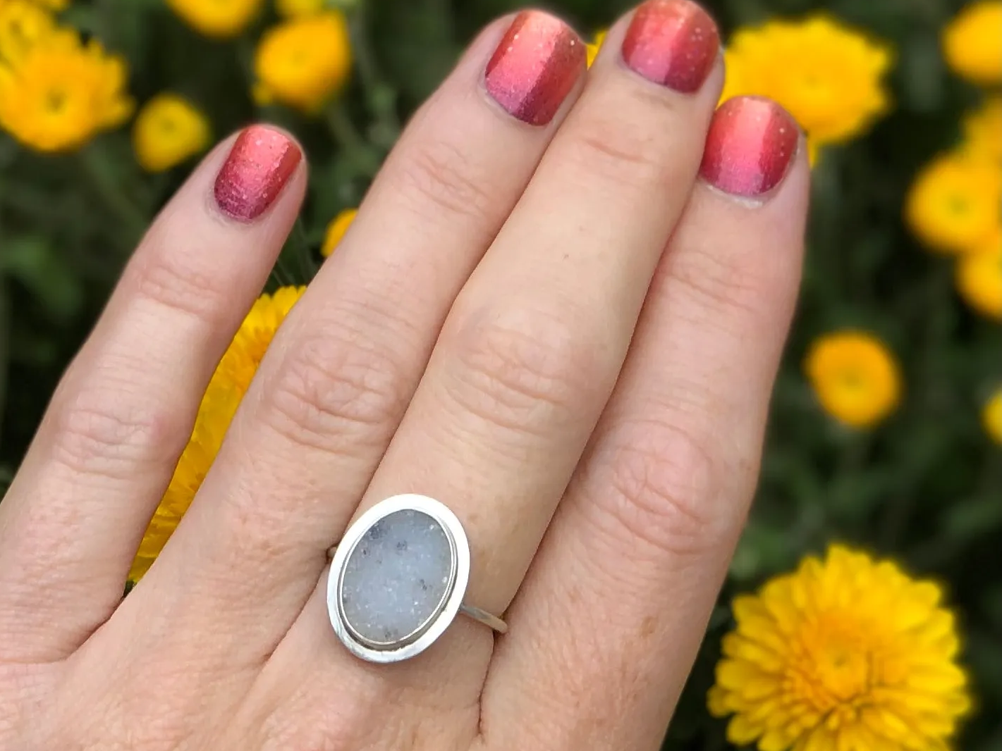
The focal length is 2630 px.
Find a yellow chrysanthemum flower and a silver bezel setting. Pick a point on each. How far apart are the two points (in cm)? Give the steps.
Yellow chrysanthemum flower: at (214, 418), depth ≈ 33.1 cm
Silver bezel setting: at (445, 604), depth ≈ 29.1 cm
Offset across the image ≈ 3.2 cm
Depth offset = 33.1 - 29.1 = 4.0 cm
Straight-line distance = sqrt(offset across the image^2 + depth offset^2) = sqrt(3.2^2 + 4.0^2) = 5.1 cm
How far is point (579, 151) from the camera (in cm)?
31.5
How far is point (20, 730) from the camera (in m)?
0.297
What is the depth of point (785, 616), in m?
0.317
